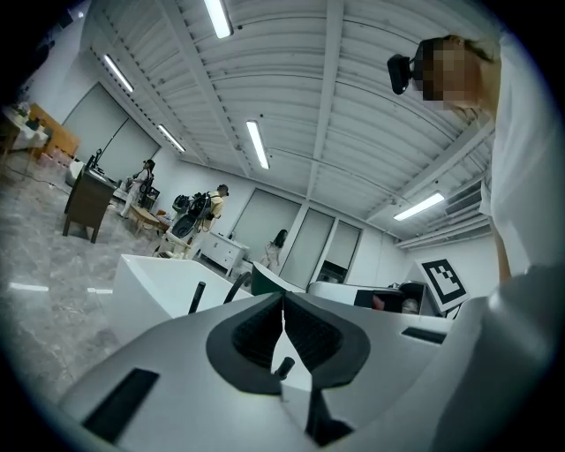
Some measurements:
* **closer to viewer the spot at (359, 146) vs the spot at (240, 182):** The spot at (359, 146).
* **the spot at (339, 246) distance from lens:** 3.5m.
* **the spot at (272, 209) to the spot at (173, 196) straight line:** 3.9m.
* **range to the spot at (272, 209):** 4.0m.
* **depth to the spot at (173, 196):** 4.2m.
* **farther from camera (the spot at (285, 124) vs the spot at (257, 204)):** The spot at (257, 204).
